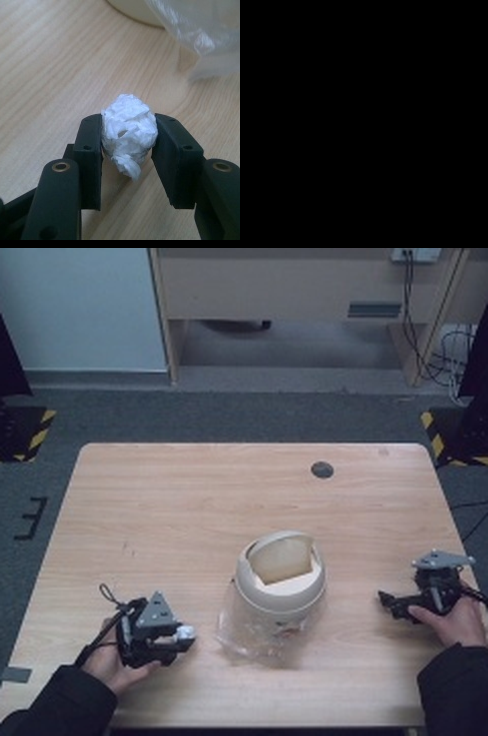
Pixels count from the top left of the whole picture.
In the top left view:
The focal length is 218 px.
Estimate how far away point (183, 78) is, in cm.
14.7
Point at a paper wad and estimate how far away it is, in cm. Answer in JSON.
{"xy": [128, 133], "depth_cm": 8.9}
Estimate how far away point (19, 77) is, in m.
0.14
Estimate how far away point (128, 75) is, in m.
0.15
